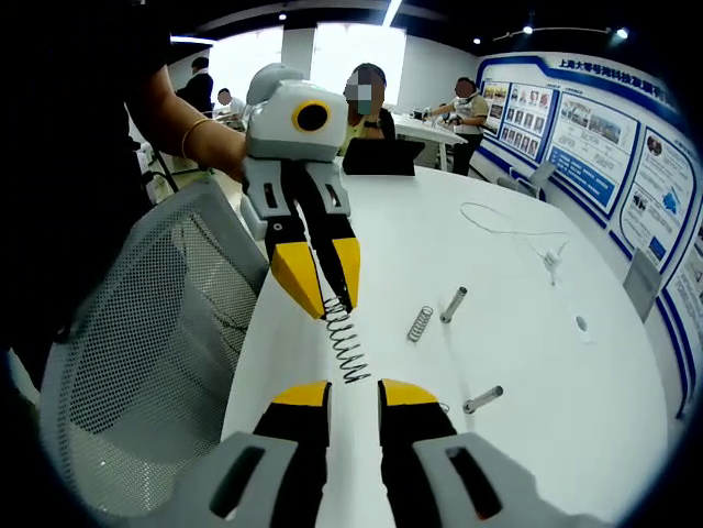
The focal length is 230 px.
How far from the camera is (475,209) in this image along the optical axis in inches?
22.18

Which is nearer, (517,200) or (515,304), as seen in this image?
(515,304)

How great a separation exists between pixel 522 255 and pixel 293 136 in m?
0.522

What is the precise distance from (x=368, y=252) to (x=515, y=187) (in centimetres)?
255.9

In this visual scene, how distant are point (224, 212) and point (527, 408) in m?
0.468

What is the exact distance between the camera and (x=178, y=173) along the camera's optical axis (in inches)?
112.32

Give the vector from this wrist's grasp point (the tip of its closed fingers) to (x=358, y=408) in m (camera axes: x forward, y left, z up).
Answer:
(0.077, 0.001, -0.073)

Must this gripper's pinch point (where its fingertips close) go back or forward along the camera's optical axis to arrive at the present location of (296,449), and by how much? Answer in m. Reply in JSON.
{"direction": "back", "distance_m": 0.076}

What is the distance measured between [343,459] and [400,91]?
16.000 ft

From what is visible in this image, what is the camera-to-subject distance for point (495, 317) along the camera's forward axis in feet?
0.983

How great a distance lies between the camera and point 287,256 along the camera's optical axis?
5.16 inches

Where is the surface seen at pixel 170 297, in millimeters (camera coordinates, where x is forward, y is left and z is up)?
(198, 208, -28)

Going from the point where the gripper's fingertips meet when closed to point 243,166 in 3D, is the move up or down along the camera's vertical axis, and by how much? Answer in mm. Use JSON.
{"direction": "up", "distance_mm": 143}

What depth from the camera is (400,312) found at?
295 mm

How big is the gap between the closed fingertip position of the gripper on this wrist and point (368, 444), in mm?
113

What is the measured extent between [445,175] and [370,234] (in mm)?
532

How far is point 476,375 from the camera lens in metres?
0.233

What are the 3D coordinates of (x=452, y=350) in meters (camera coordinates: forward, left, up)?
(0.258, -0.119, -0.096)

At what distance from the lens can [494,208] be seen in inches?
23.67

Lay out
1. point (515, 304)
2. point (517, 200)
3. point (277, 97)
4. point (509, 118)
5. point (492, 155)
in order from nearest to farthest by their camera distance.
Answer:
point (277, 97), point (515, 304), point (517, 200), point (509, 118), point (492, 155)

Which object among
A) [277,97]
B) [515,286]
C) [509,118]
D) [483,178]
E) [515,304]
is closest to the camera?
[277,97]

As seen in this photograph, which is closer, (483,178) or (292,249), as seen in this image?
(292,249)

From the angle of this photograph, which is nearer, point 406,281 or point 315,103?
point 315,103

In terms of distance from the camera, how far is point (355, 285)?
0.151m

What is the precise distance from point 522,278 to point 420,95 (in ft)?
15.078

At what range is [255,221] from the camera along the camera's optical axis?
136mm

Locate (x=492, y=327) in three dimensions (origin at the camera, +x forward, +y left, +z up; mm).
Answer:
(287, -198, -79)
